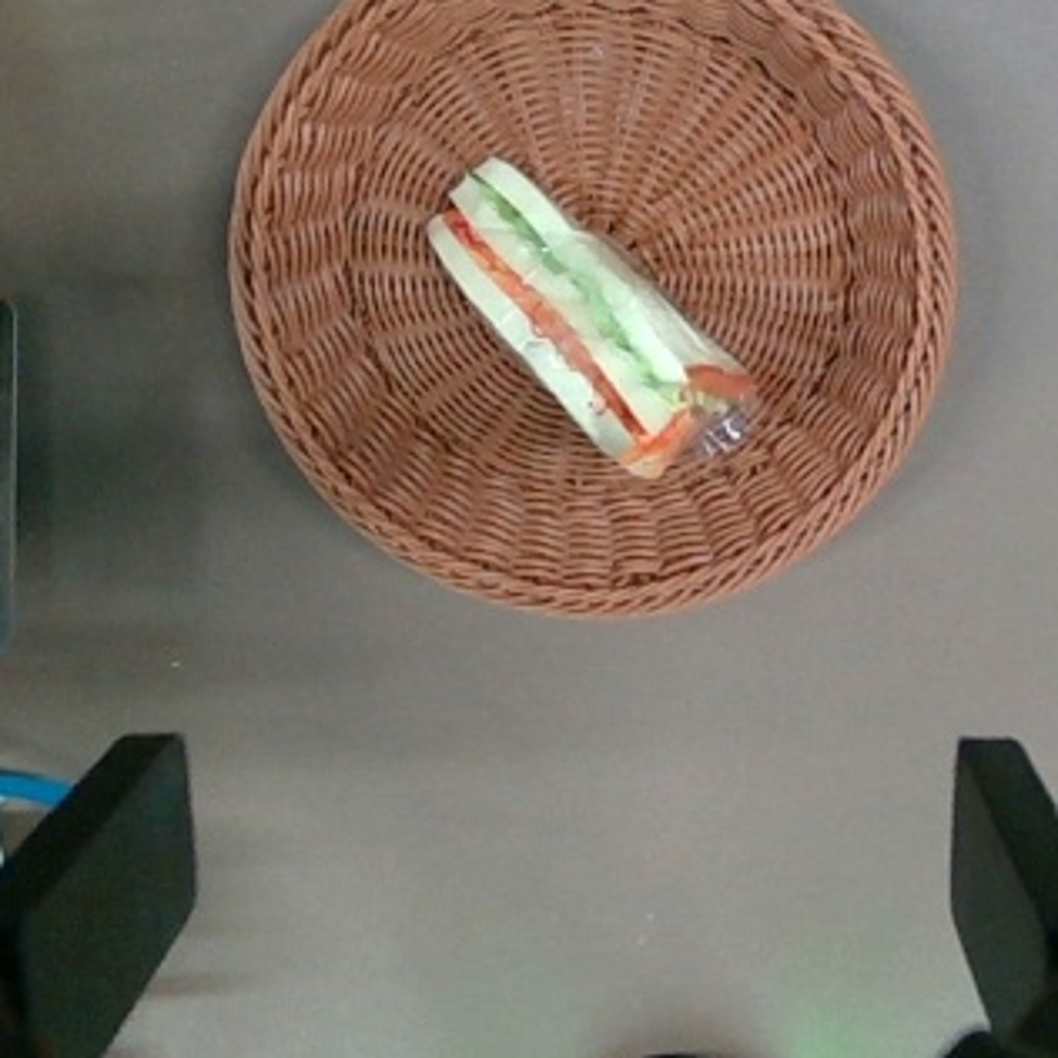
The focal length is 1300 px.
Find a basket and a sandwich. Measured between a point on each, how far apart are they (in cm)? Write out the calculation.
Basket: pixel (369, 25), depth: about 50.0 cm
Sandwich: pixel (594, 316), depth: about 48.7 cm
Gap in the image plane: about 14.2 cm
Depth gap = 50.0 - 48.7 = 1.3 cm
Straight-line distance = sqrt(gap in the image plane^2 + depth gap^2) = sqrt(14.2^2 + 1.3^2) = 14.3 cm
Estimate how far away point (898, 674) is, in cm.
63.5
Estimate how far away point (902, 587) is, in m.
0.622
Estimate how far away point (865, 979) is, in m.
0.686
